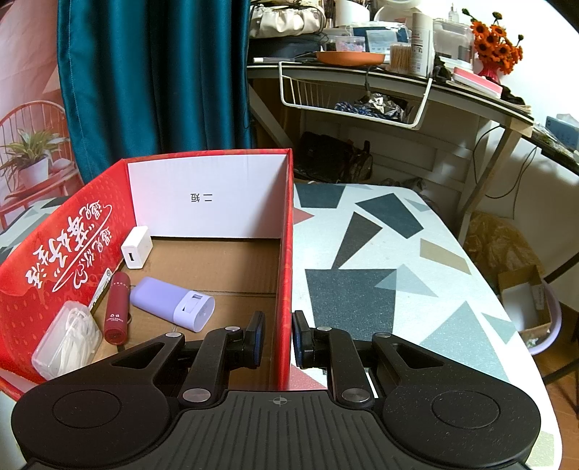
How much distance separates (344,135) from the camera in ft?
3.435

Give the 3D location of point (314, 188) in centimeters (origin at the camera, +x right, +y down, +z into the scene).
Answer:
(6.6, -12.5, 51.4)

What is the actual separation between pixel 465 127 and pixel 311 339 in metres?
1.081

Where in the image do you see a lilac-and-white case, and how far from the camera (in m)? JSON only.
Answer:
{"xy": [172, 303], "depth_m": 0.246}

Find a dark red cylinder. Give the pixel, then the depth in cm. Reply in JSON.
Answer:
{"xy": [116, 307], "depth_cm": 23.2}

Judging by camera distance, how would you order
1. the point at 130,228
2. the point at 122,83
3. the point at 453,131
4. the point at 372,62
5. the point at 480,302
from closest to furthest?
the point at 480,302, the point at 130,228, the point at 122,83, the point at 372,62, the point at 453,131

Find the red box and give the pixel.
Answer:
[286, 253]

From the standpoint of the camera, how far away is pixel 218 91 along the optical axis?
534mm

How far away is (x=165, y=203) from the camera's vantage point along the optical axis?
12.97 inches

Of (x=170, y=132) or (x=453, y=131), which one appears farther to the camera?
(x=453, y=131)

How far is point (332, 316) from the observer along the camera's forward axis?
0.887 ft

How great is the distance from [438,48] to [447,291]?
85.0 centimetres

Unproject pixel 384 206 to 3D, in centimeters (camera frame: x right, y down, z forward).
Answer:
(19.0, -8.5, 46.4)

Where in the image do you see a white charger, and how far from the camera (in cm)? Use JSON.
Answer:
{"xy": [136, 248], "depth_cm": 29.6}

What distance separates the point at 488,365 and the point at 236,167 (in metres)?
0.364

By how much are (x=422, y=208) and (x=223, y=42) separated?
557 millimetres

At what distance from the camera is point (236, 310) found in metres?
0.267

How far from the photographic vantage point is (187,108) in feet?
1.582

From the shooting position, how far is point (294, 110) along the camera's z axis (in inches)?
39.04

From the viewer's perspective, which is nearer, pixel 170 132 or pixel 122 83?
pixel 122 83

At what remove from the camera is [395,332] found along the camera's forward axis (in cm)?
24.9
